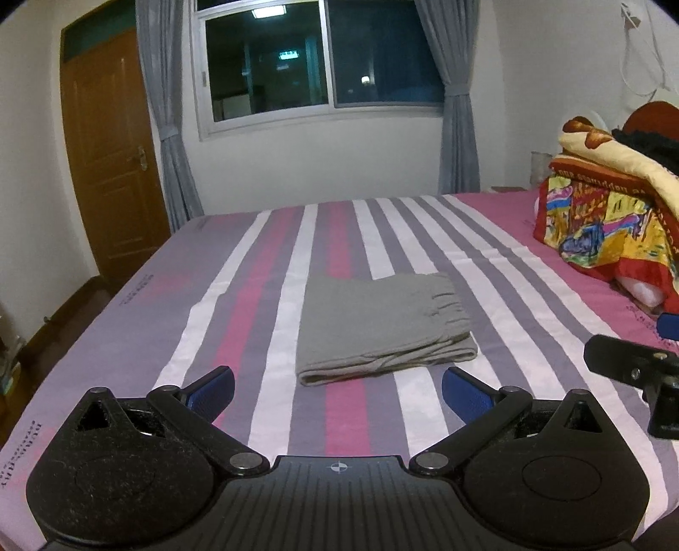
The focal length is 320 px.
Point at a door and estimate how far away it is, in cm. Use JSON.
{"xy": [110, 161], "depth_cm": 167.1}
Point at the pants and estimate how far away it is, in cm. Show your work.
Location: (378, 322)
Edge pixels: (298, 334), (464, 307)
Span in pixels = sqrt((464 - 298)^2 + (334 - 307)^2) = 168 px
Actual span: about 27.7 cm
Distance = focal length * actual span / span in pixels = 320 * 27.7 / 168 = 52.8 cm
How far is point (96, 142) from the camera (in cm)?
157.2
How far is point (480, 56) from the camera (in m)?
1.54
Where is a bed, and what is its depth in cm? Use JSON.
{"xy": [263, 297], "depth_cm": 68.7}
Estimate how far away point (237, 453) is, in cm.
6.3
